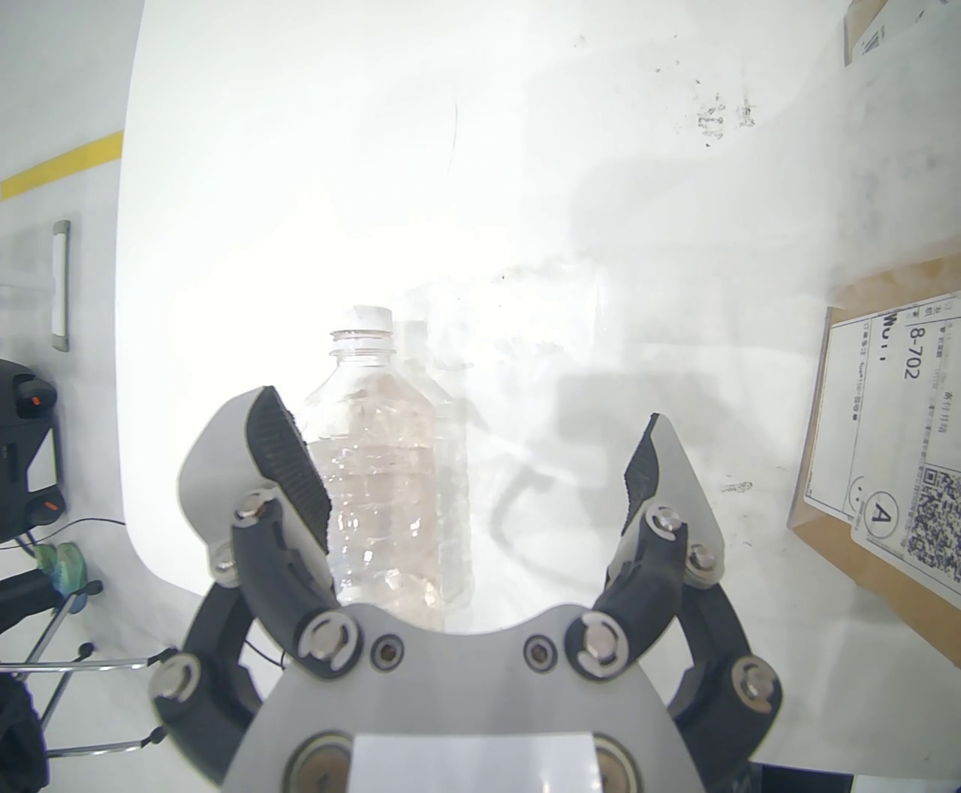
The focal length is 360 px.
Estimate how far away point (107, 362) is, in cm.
118.5
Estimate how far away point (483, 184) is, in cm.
18.1
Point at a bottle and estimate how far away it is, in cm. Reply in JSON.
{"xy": [411, 334], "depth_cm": 20.0}
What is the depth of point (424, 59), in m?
0.18
